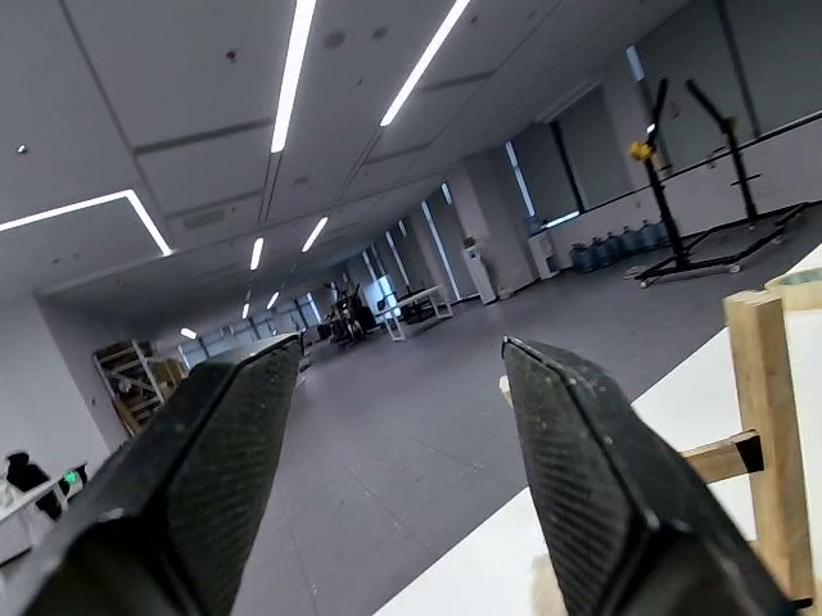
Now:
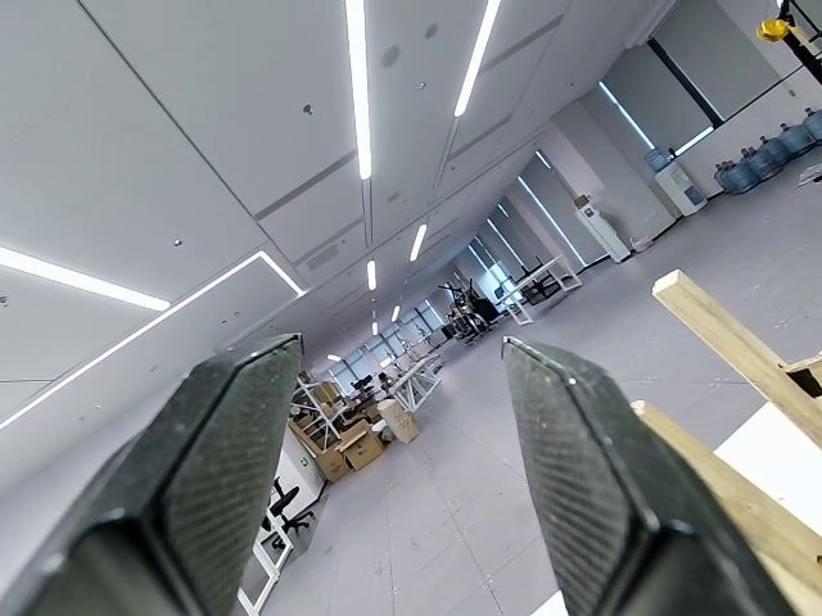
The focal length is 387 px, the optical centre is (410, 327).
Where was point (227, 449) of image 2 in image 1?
on the gripper
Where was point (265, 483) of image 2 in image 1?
on the gripper
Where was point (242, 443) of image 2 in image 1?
on the gripper
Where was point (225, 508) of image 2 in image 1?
on the gripper
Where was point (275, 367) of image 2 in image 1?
on the gripper
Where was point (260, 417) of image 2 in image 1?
on the gripper
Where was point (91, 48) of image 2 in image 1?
out of view
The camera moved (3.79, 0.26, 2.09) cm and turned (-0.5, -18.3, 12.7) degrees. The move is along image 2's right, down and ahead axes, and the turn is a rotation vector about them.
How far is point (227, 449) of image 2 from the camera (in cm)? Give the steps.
Match in image 1: it moves with the camera, so can't triangulate
Depth by eye ≈ 6.6 cm
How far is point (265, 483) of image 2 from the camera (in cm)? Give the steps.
Match in image 1: it moves with the camera, so can't triangulate
Depth by eye ≈ 8.1 cm
